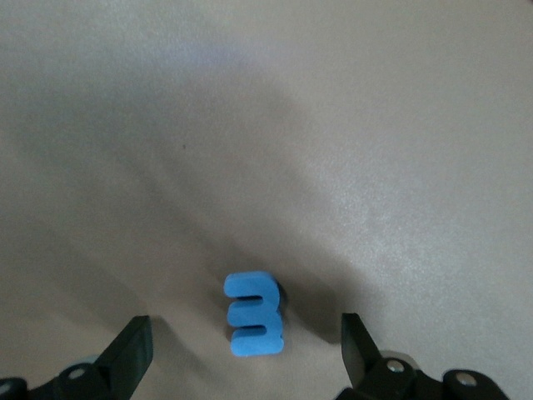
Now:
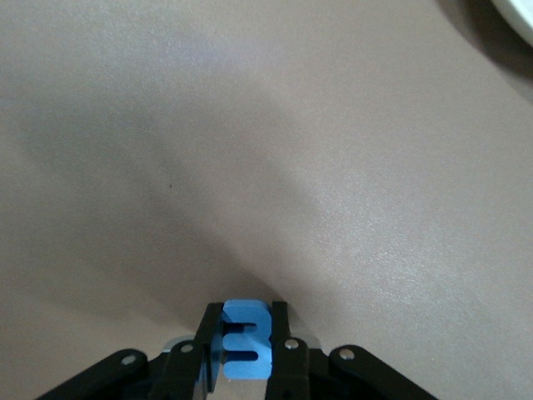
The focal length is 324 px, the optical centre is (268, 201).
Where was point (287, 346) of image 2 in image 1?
on the gripper
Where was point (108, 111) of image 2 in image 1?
[119, 66]
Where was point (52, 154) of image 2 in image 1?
[58, 113]
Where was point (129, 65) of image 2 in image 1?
[141, 15]
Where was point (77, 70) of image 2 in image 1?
[85, 20]
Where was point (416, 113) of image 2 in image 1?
[453, 69]
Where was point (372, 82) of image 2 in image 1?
[405, 35]
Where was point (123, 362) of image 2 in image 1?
on the gripper
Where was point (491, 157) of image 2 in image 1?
out of view
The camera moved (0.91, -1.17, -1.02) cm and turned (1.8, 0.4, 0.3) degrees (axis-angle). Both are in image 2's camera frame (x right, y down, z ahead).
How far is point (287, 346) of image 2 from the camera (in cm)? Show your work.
In image 1: it moves with the camera, so can't triangulate
Estimated depth ≈ 11.7 cm
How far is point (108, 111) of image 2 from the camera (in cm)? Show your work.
In image 1: (119, 66)
Lens distortion: small
With the camera's turn undone = (119, 66) rotated by (-1.8, -0.4, -0.3) degrees = (117, 78)
Parallax in y = 78 - 111 = -33 px
Pixels from centre = 78 - 201 = -123 px
Depth = (focal length × move down - pixels from centre × move ahead) / parallax = (324 × (-1.17) - (-123) × (-1.02)) / (-33) = (-379.08 - 125.46) / (-33) = -504.54 / (-33) = 15.3 cm
